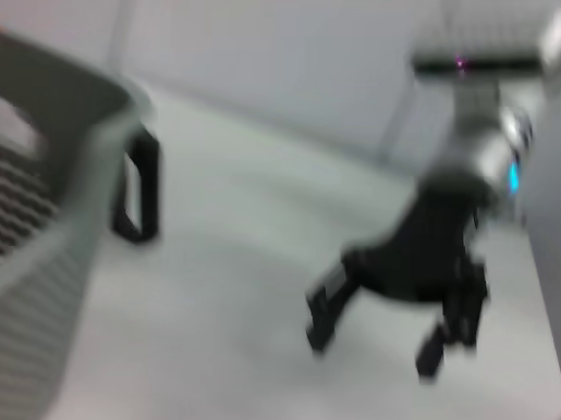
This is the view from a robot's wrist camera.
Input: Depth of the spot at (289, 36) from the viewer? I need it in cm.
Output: ~84.4 centimetres
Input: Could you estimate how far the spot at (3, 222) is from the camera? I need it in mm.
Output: ~391 millimetres
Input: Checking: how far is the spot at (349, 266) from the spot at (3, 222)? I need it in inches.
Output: ~8.3 inches
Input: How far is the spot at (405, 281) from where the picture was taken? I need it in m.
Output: ~0.394 metres
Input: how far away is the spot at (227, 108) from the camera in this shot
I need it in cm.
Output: ~90.3 centimetres
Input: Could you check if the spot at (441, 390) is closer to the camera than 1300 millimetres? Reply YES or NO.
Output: YES
